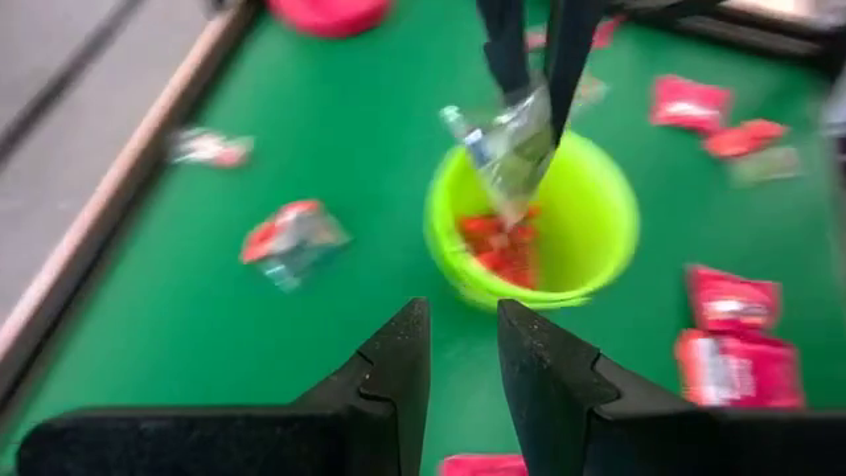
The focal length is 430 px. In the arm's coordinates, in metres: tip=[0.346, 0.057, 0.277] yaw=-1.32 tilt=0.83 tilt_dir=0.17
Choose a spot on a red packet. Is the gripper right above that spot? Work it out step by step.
Red packet: at (735, 302)
Spot straight below the gripper: (410, 417)
Offset right in the image ≈ 0.308 m
Offset up in the image ≈ 0.102 m
Image right, in the arm's axes = (cos(yaw), sin(yaw)) = (cos(-1.32), sin(-1.32)) = (0.248, -0.969)
Image up, in the arm's axes = (-sin(yaw), cos(yaw)) = (0.969, 0.248)
Move = offset right × image right + offset up × image up = 0.308 × (0.248, -0.969) + 0.102 × (0.969, 0.248) = (0.175, -0.273) m
Goal = tip + move = (0.346, 0.057) + (0.175, -0.273) = (0.521, -0.216) m
Length of the move = √(0.175² + (-0.273)²) = 0.324 m
Lined up (within 0.02 m)? 0.324 ≥ 0.02, so no
